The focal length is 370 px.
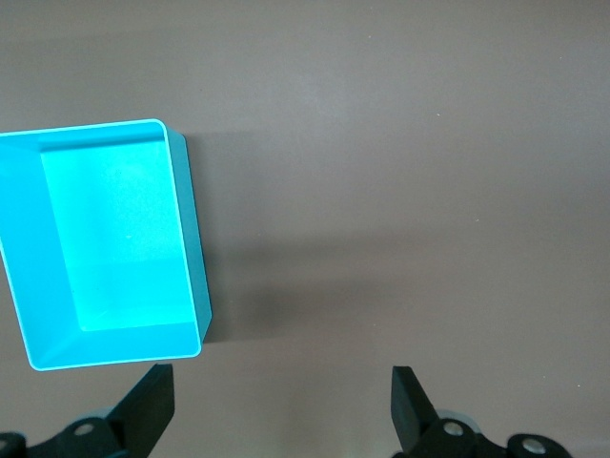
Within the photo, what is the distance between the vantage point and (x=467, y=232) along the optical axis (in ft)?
1.923

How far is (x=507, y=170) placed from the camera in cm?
56.7

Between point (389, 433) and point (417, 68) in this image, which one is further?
point (389, 433)

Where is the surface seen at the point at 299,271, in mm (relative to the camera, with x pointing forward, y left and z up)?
(596, 13, -61)

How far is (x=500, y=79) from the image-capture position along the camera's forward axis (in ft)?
1.777

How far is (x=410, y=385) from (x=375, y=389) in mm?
559

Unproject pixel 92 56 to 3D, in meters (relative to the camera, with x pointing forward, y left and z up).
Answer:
(0.530, 0.311, 0.255)

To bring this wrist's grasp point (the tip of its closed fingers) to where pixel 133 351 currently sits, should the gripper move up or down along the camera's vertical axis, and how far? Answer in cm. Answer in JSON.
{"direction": "down", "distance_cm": 10.9}

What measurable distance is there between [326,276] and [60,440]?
0.508 m

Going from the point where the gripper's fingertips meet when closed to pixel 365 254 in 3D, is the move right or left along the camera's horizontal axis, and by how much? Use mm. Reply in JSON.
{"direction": "right", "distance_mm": 102}

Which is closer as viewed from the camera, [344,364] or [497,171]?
[497,171]

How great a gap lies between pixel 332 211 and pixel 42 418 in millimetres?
621

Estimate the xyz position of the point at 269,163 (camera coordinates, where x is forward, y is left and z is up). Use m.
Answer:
(0.562, 0.059, 0.106)

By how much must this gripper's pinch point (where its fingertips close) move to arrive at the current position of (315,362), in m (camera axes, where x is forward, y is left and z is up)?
(0.463, -0.022, -0.157)

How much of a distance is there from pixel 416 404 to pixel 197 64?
0.548 m

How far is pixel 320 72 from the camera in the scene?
53.8 centimetres

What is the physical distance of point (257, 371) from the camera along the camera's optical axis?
630 millimetres

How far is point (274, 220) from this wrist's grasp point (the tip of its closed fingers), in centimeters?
42.5

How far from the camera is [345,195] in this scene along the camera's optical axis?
1.879 ft

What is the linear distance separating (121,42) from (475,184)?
0.566 m

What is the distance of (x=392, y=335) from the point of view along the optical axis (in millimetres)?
619

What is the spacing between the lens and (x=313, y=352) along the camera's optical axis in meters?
0.623

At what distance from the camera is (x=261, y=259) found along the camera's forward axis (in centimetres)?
59.1

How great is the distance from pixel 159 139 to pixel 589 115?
648 millimetres

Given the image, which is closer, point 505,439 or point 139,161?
point 139,161
